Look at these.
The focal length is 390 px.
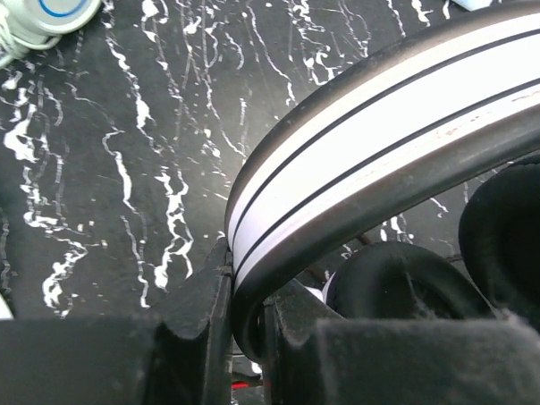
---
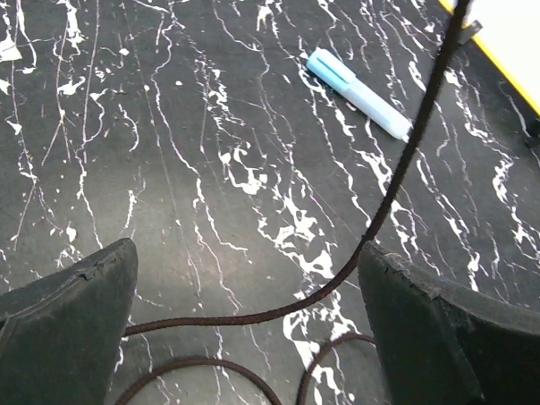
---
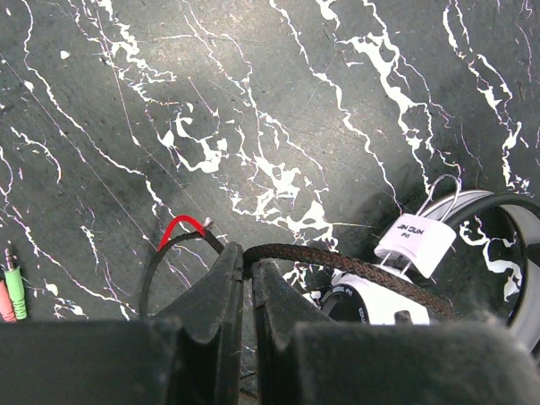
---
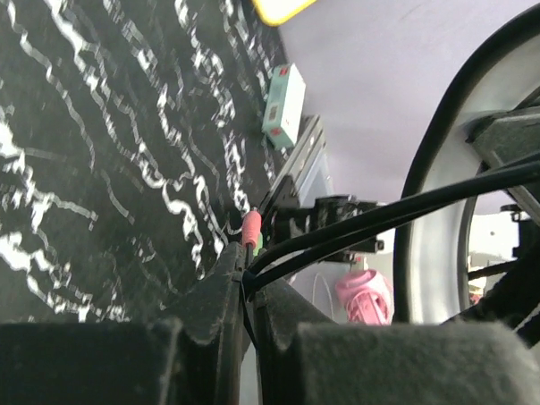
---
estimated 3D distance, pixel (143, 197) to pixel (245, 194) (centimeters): 18.6
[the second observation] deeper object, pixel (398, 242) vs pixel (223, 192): pixel (398, 242)
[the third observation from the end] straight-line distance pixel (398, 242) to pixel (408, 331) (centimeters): 25.0
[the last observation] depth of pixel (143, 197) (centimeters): 34.2
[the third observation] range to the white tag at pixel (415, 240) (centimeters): 24.5
